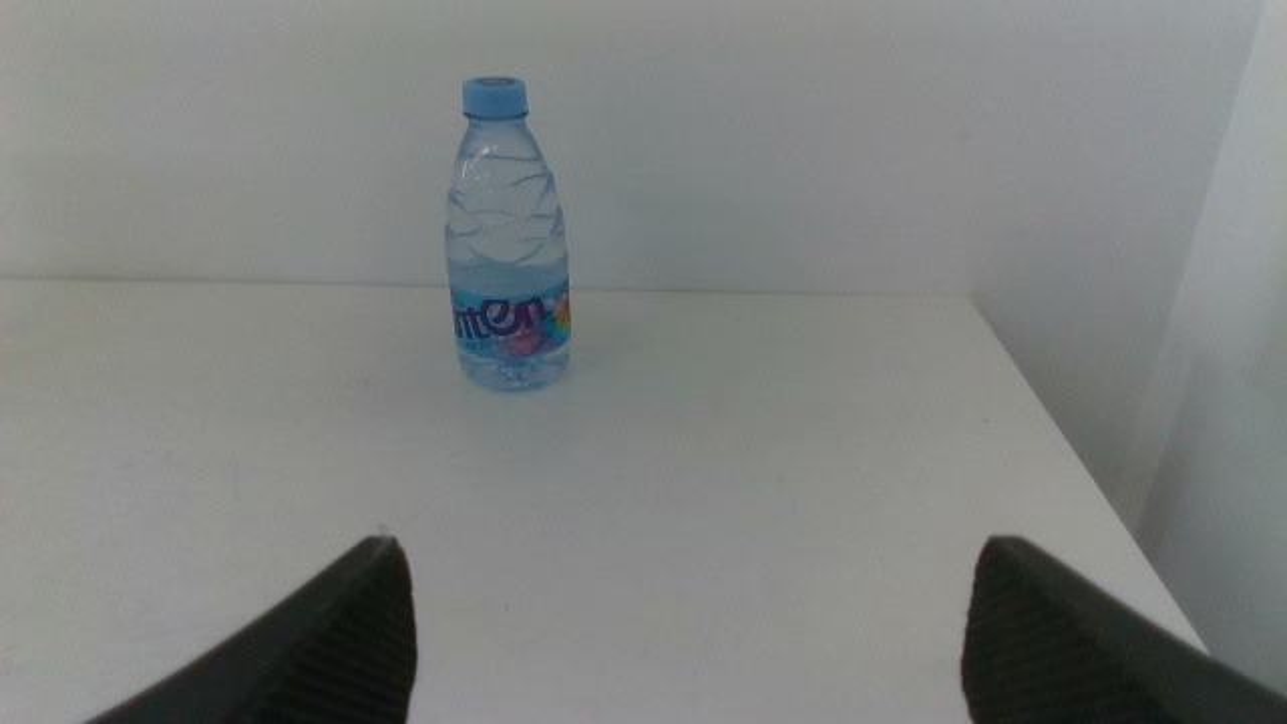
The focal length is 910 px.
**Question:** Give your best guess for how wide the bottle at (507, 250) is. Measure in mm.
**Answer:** 64 mm

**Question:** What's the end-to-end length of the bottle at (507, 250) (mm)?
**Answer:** 169 mm

